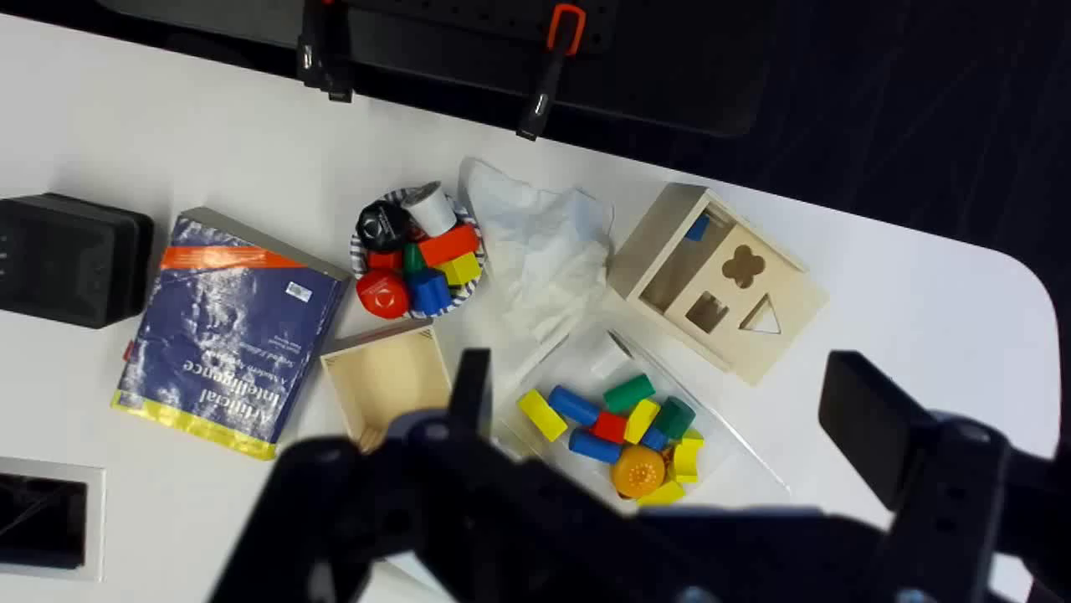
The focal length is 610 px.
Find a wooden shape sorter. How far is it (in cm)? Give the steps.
Location: (711, 277)
Edge pixels: (679, 331), (754, 231)
Size in pixels = √((754 - 679)² + (331 - 231)²) = 125 px
Physical size ≈ 13.1 cm
Depth = focal length × physical size / size in pixels = 610 × 13.1 / 125 = 63.9 cm
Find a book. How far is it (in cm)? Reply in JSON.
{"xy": [222, 335], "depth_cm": 66.2}
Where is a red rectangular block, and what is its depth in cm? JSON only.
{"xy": [450, 245], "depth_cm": 66.4}
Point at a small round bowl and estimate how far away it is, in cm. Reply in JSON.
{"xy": [359, 258], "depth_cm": 67.0}
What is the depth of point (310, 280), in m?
0.658
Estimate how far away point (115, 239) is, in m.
0.622
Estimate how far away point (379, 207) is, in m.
0.625
